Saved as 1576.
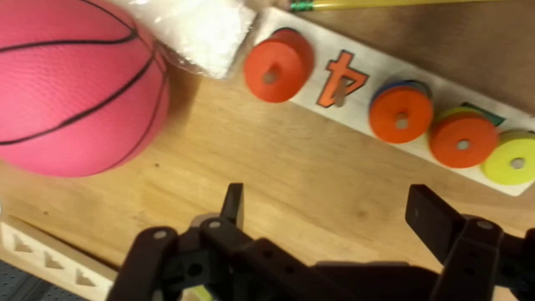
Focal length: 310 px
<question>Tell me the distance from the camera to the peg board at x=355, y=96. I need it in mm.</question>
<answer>217 mm</answer>
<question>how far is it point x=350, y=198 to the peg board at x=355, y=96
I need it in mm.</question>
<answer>94 mm</answer>
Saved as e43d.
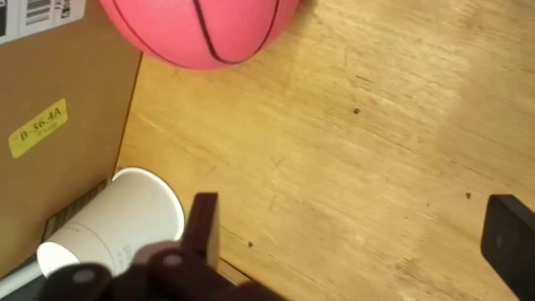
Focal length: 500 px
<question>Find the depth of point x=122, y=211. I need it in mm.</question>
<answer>438 mm</answer>
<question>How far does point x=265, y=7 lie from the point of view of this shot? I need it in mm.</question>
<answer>268 mm</answer>
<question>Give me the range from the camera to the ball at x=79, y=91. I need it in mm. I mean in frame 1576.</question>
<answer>161 mm</answer>
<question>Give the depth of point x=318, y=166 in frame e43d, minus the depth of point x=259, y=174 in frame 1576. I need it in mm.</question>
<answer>103 mm</answer>
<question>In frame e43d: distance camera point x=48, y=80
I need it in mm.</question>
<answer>319 mm</answer>
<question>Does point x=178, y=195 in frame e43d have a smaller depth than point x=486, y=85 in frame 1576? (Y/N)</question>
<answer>N</answer>
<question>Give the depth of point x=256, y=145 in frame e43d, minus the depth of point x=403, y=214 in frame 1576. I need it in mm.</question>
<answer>141 mm</answer>
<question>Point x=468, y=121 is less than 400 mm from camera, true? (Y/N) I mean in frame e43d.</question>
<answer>Y</answer>
